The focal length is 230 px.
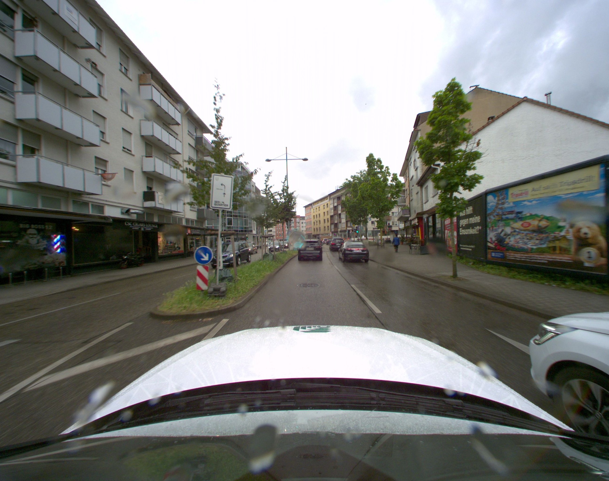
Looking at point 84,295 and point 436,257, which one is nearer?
point 84,295

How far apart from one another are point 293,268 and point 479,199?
8992 mm

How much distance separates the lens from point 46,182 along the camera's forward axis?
10.4 meters

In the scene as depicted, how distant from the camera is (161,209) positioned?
19985mm

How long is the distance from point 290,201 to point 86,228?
13.5 metres

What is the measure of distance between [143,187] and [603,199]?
23991 millimetres

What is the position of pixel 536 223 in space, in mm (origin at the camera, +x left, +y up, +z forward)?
(-6857, 468, 6846)

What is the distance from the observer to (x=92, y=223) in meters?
13.8

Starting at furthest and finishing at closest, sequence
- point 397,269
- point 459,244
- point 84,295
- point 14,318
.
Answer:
1. point 459,244
2. point 397,269
3. point 84,295
4. point 14,318

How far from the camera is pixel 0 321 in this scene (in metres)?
5.08

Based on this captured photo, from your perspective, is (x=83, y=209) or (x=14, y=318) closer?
(x=14, y=318)

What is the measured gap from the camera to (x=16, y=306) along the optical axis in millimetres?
6676

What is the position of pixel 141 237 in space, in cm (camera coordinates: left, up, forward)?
(1760, 16, 2395)

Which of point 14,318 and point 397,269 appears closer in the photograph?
point 14,318

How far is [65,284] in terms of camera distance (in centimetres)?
999

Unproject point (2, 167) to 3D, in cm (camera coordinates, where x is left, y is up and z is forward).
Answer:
(1311, 303, 975)

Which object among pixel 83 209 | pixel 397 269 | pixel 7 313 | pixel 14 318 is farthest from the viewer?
pixel 83 209

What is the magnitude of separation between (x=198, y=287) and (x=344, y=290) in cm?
396

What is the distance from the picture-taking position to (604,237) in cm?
520

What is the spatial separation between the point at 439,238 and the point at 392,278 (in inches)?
482

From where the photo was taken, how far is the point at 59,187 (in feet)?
38.0

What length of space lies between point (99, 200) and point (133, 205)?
2824mm

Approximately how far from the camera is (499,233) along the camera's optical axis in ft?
27.0
